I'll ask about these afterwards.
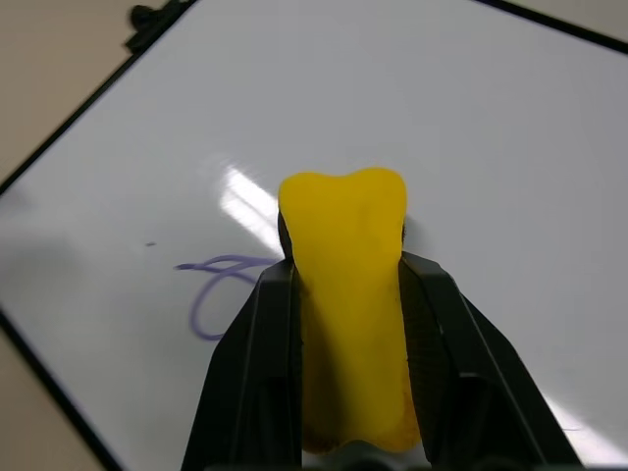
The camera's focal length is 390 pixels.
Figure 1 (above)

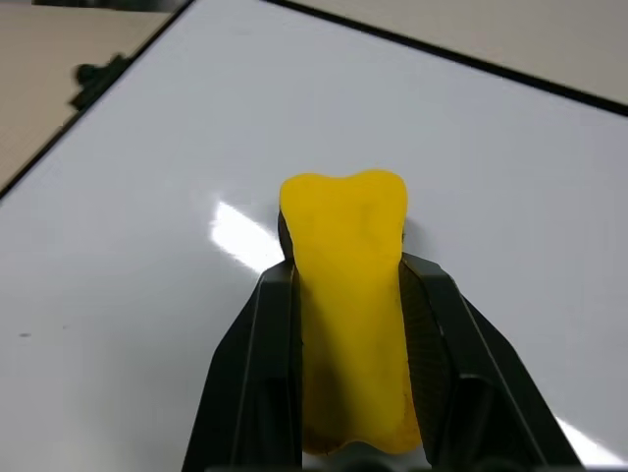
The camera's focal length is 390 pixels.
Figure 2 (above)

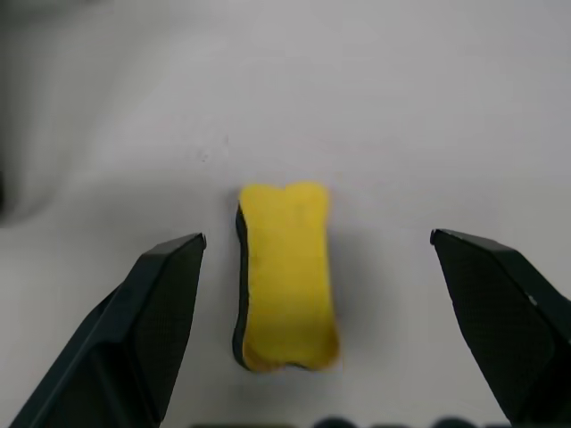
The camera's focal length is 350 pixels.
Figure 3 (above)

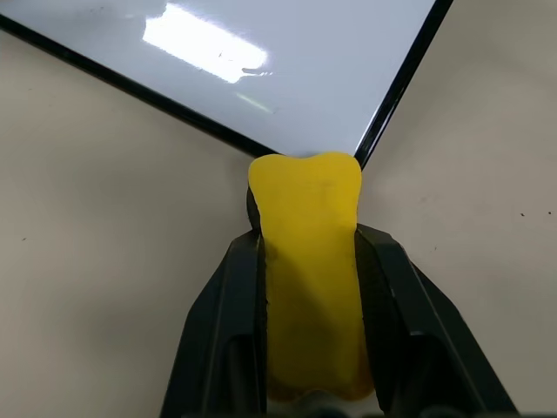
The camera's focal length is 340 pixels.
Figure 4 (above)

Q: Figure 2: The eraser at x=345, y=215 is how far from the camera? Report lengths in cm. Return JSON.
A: {"answer_cm": 9.9}
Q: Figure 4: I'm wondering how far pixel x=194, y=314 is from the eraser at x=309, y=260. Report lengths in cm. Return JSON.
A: {"answer_cm": 3.4}
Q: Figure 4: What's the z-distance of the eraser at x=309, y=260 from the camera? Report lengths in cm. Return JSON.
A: {"answer_cm": 8.8}
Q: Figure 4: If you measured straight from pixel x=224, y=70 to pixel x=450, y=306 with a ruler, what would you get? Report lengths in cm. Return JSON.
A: {"answer_cm": 8.8}
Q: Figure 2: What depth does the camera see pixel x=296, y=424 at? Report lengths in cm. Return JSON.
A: {"answer_cm": 6.6}
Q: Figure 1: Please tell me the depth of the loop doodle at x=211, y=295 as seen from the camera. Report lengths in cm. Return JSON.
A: {"answer_cm": 12.5}
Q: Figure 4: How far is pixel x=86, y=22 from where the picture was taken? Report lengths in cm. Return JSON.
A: {"answer_cm": 10.7}
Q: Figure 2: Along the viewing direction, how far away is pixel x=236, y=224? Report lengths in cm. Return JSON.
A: {"answer_cm": 13.5}
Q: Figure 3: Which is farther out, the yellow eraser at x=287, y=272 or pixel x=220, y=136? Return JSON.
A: {"answer": "pixel x=220, y=136"}
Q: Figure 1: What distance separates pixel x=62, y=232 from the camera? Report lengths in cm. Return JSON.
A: {"answer_cm": 14.2}
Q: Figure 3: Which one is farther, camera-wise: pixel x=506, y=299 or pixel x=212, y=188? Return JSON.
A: {"answer": "pixel x=212, y=188"}
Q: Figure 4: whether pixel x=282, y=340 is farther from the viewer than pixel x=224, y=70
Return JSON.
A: {"answer": false}
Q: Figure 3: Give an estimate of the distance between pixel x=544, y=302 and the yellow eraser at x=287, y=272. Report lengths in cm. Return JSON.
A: {"answer_cm": 7.7}
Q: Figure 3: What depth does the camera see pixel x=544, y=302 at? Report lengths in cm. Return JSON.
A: {"answer_cm": 6.5}
